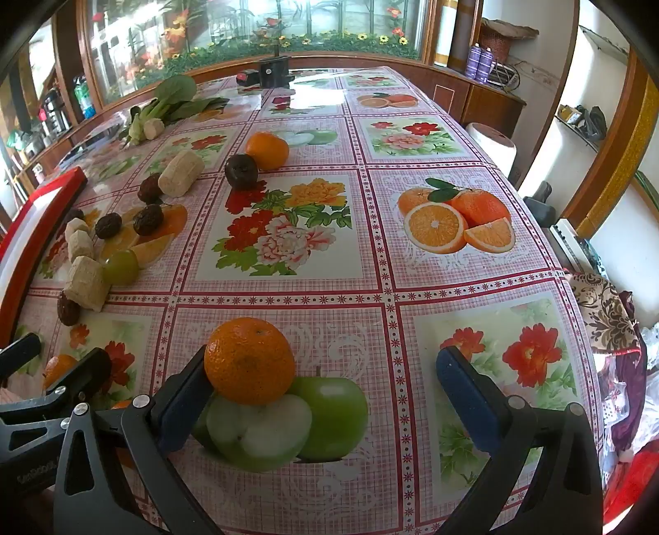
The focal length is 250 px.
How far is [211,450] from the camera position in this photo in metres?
0.08

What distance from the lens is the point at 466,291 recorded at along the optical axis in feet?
0.40

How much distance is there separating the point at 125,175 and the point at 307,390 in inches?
11.73

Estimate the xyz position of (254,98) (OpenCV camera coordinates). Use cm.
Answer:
(-11.7, -28.2, 32.2)

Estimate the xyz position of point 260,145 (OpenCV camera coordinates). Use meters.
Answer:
(-0.051, -0.099, 0.171)

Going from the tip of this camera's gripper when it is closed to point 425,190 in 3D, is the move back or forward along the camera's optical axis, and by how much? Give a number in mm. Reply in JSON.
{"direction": "forward", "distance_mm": 40}

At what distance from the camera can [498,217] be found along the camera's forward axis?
15.0cm

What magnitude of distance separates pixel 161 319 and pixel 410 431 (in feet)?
0.45

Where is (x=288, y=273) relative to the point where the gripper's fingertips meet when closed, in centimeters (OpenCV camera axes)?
(-2.2, -3.7, 0.7)

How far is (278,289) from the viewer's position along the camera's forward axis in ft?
0.43

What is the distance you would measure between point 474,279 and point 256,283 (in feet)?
0.40

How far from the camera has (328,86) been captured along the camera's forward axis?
34.1 cm

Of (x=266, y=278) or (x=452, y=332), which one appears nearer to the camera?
(x=452, y=332)

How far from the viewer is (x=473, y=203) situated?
0.16 m

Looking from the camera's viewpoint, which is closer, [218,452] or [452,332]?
[218,452]

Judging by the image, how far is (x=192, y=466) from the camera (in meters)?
0.08

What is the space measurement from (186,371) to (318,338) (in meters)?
0.06

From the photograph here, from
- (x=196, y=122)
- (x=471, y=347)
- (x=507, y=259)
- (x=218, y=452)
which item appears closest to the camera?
(x=218, y=452)

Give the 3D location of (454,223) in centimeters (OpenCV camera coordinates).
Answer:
(8.3, -3.4, 15.0)

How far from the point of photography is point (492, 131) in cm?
85.8

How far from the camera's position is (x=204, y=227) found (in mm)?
158

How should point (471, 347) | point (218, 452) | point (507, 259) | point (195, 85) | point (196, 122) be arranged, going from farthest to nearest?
point (195, 85) > point (196, 122) > point (507, 259) > point (471, 347) > point (218, 452)

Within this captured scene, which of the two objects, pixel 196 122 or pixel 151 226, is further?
pixel 196 122

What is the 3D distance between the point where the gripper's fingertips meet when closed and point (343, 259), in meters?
0.05

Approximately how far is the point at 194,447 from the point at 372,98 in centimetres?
41.2

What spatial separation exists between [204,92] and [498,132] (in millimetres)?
1224

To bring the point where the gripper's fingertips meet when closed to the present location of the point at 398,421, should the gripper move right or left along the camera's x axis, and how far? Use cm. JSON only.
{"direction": "right", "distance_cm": 2.9}
